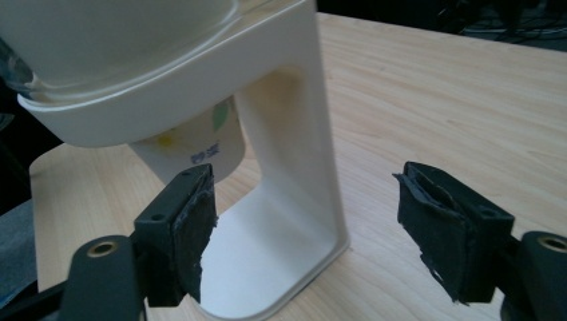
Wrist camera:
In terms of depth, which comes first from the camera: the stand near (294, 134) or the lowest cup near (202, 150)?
lowest cup
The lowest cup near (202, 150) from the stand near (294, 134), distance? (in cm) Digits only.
5.7
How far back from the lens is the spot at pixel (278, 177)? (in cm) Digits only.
24.0
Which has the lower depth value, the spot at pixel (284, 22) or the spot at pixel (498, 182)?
spot at pixel (284, 22)
